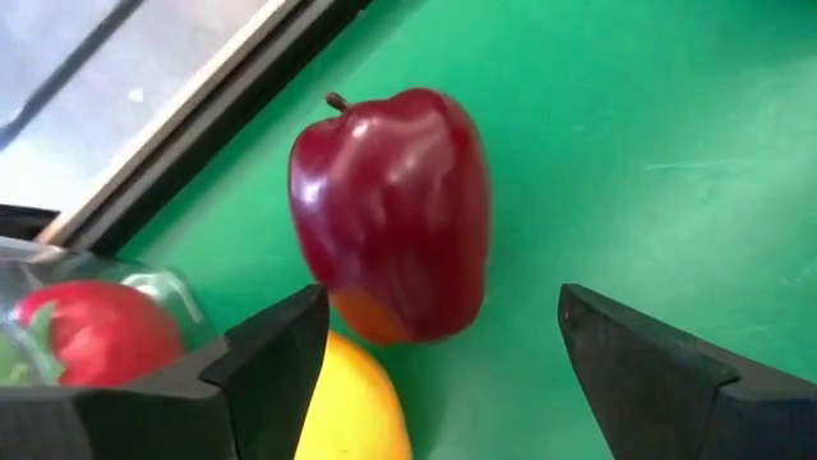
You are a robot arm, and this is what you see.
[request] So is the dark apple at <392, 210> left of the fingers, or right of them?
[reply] Left
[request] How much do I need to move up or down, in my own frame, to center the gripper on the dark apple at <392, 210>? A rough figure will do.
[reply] Up by 1 inch
